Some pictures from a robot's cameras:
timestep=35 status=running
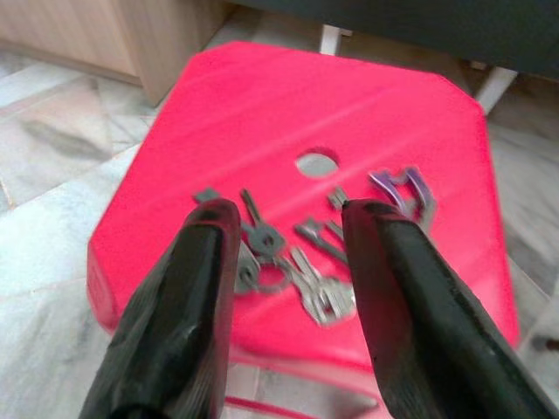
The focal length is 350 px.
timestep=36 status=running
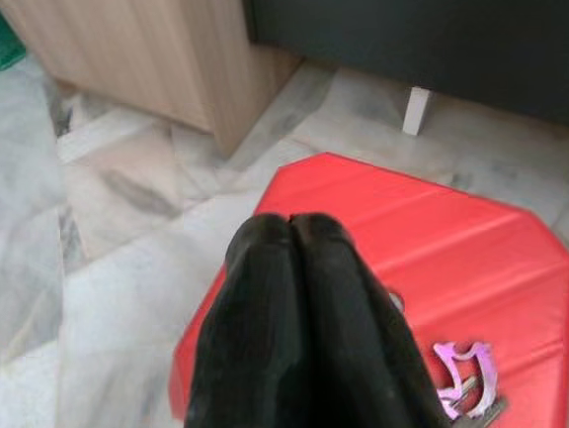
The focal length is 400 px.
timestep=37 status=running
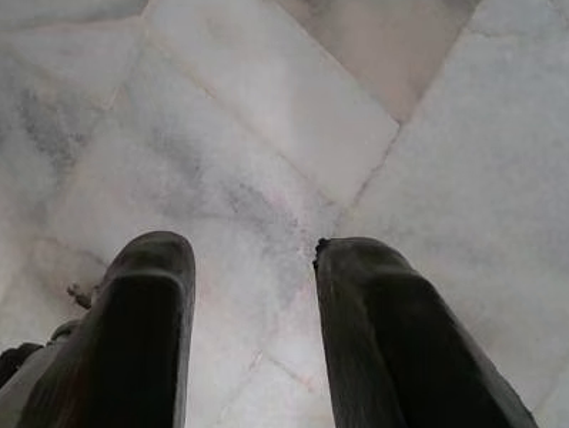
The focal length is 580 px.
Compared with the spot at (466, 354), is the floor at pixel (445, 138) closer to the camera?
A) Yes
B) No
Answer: B
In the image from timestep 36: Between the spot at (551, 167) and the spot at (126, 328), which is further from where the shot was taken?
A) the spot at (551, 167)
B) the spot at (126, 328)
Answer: A
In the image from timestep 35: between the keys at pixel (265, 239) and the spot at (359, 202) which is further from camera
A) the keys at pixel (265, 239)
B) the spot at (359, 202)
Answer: A
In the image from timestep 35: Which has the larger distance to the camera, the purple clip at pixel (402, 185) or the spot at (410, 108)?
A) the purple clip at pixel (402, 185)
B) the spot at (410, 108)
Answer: B
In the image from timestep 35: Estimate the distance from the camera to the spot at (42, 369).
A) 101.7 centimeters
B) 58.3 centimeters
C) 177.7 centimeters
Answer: B
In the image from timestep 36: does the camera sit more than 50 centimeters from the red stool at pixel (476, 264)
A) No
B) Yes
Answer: A
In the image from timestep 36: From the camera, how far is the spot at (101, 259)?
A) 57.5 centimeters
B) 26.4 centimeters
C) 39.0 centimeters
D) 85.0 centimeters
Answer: D
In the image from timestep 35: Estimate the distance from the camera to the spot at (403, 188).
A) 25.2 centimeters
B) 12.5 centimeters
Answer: A
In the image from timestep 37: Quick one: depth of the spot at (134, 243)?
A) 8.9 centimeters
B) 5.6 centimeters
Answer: A
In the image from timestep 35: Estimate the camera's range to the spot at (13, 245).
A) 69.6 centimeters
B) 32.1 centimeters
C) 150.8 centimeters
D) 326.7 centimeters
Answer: A
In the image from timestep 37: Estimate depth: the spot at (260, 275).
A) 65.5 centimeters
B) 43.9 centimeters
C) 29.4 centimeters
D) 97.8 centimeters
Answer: A
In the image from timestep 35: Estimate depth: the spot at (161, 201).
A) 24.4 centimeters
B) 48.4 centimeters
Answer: A
